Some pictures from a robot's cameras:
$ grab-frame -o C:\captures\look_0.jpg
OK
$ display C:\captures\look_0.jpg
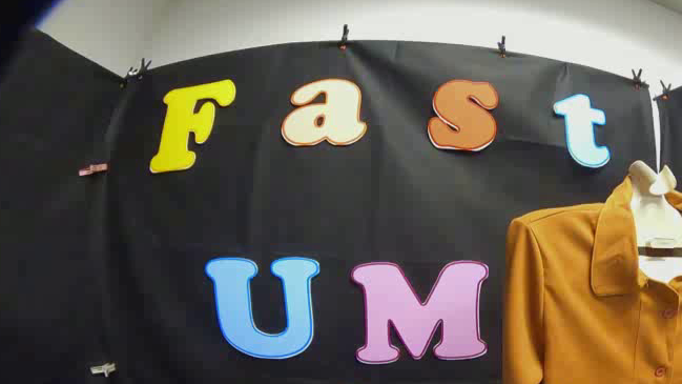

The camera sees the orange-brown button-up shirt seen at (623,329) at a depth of 26.9 cm.
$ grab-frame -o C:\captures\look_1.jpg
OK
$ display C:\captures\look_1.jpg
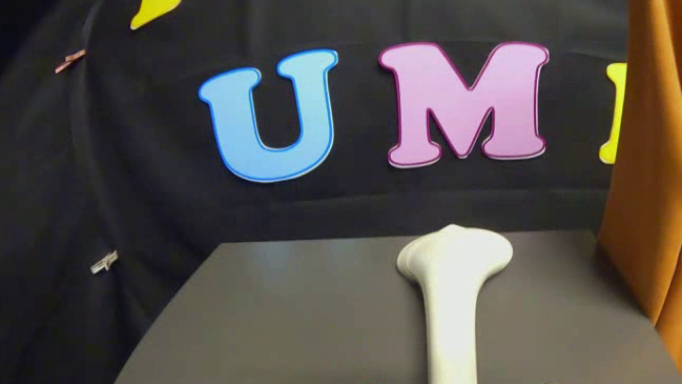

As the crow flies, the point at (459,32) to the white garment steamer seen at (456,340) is 66.9 cm.
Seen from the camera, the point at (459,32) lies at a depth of 62.1 cm.
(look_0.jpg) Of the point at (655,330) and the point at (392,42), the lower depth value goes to the point at (655,330).
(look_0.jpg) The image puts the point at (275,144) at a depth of 95.5 cm.
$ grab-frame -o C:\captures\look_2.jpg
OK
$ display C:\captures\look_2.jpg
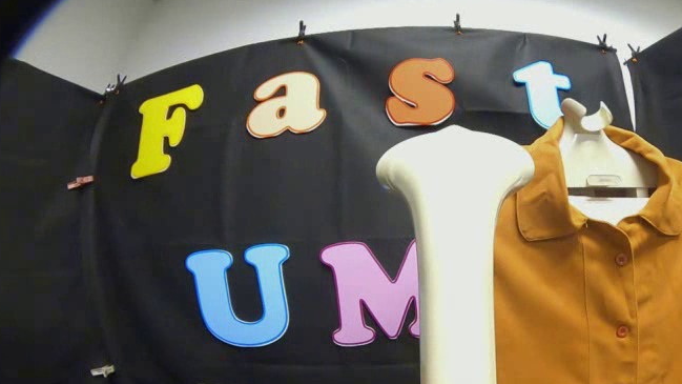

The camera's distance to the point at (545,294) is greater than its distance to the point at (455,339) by 19.3 cm.
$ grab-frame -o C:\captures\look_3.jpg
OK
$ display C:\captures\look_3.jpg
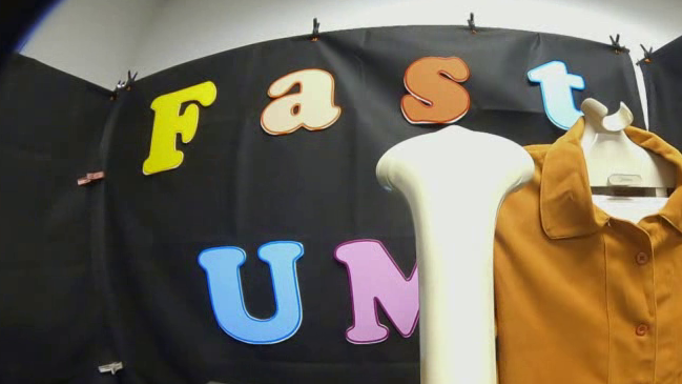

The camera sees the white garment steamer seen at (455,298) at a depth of 11.4 cm.
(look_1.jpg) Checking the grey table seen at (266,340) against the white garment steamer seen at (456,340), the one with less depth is the white garment steamer.
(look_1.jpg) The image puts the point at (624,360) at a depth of 16.1 cm.
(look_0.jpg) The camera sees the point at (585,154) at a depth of 88.1 cm.
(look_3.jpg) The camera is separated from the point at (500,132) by 90.2 cm.
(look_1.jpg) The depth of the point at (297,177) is 77.4 cm.
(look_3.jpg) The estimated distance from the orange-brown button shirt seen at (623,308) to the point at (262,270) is 83.1 cm.
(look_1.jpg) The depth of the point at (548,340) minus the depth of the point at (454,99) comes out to -46.2 cm.
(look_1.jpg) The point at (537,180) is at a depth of 69.9 cm.
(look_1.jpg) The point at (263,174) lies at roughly 77.6 cm from the camera.
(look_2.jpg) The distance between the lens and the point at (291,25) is 109.5 cm.
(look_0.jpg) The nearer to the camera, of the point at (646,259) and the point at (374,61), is the point at (646,259).
